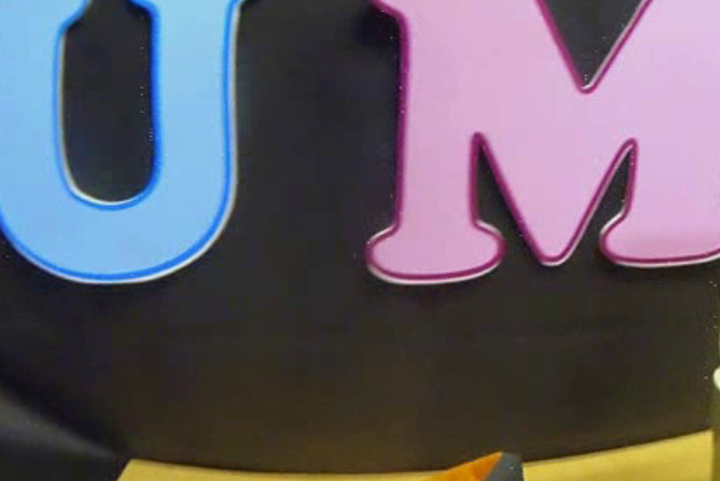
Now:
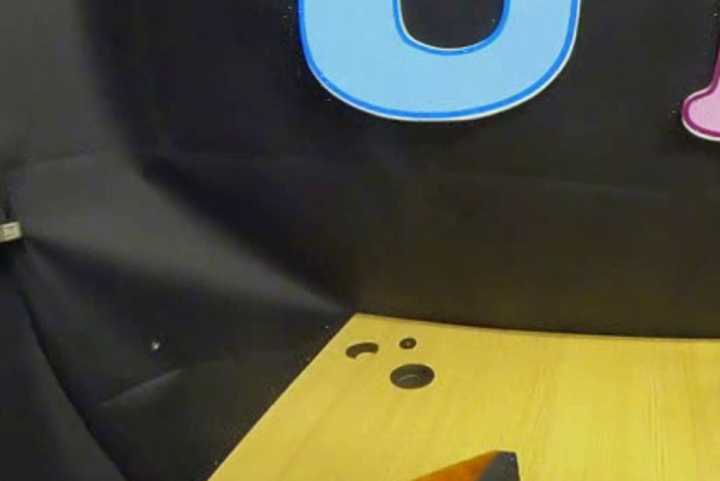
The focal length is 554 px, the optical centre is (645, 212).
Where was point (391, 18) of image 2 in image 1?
[58, 168]
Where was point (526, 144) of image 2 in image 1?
[224, 294]
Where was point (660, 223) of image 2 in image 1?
[376, 370]
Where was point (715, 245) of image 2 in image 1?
[444, 386]
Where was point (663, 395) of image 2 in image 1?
out of view
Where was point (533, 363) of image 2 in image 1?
out of view
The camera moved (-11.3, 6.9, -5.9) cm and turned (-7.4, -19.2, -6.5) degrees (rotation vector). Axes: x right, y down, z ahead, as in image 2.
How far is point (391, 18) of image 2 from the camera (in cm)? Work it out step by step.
Same point in image 1: (58, 168)
Lens distortion: too large to triangulate
Depth ≈ 43.3 cm
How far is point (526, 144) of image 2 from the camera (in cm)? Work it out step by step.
Same point in image 1: (224, 294)
Lens distortion: too large to triangulate
Depth ≈ 52.7 cm
